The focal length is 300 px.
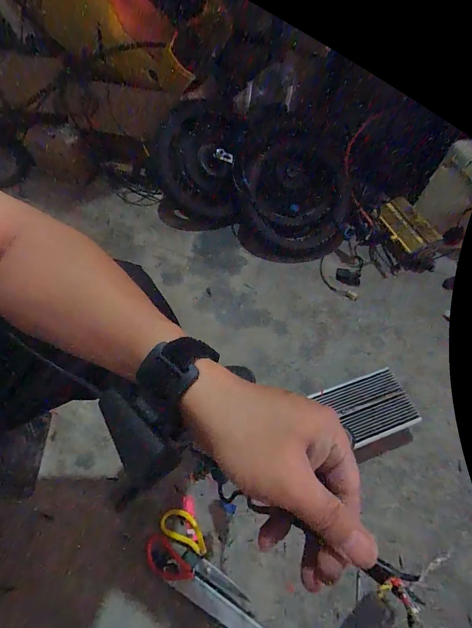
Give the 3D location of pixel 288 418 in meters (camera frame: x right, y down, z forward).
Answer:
(0.030, 0.060, 0.171)

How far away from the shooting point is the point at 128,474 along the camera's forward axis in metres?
0.67

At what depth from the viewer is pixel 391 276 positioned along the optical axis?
96.9cm

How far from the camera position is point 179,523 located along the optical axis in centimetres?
61.7

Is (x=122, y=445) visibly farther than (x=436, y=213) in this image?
No

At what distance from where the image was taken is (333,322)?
0.87 metres

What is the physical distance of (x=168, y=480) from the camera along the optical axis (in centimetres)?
66.1

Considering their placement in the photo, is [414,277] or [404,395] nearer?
[404,395]

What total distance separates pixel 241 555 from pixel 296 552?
110mm

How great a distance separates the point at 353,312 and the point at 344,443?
0.77m

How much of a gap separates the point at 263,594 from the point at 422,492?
15.76 inches

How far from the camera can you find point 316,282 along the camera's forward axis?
929mm

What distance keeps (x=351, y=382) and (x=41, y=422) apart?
0.74 metres

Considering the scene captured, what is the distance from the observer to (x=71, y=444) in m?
0.69

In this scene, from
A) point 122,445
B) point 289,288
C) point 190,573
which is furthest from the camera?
point 289,288

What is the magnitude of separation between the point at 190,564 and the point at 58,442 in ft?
1.28

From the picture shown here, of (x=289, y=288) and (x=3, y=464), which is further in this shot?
(x=289, y=288)

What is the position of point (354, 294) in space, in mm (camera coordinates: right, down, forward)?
(369, -62, 921)

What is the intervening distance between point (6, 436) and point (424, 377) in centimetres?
101.9

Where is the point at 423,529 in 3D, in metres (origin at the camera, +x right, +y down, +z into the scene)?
(0.396, 0.454, 0.629)

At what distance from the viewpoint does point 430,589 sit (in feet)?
1.93

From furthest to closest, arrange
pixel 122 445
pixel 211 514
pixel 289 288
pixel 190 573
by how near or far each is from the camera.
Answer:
pixel 289 288, pixel 122 445, pixel 211 514, pixel 190 573

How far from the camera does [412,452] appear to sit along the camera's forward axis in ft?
2.31
